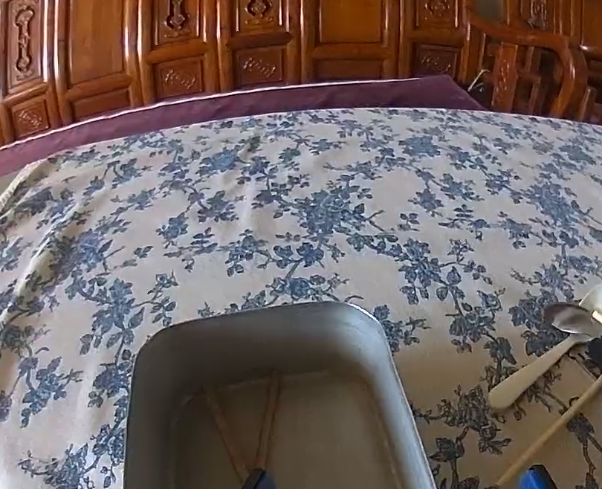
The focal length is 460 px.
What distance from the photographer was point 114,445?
8.95 inches

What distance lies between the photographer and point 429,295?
12.24 inches

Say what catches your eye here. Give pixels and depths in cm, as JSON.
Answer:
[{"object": "cream-handled spoon", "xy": [531, 378], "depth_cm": 23.9}, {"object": "metal tray", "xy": [163, 389], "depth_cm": 22.5}, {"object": "loose chopstick", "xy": [557, 426], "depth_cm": 21.2}]

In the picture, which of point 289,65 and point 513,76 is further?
point 289,65

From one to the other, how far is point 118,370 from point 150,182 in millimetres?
272

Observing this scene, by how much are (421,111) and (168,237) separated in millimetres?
426

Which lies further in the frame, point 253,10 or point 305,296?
point 253,10

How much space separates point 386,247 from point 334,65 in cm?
100.1

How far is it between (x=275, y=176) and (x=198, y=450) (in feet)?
1.026

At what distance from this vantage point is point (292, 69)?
1218mm

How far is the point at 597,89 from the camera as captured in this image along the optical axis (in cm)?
83.5

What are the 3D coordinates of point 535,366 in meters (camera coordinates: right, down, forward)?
(0.143, 0.071, 0.246)

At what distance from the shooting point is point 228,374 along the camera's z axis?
0.812 feet

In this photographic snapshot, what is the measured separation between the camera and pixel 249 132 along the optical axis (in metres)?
0.593

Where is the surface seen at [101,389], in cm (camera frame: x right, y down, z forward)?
(-13.1, 8.2, 26.3)

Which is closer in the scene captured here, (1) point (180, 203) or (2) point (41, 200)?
(1) point (180, 203)

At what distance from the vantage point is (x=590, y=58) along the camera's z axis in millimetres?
786

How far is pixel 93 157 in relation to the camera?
23.38 inches
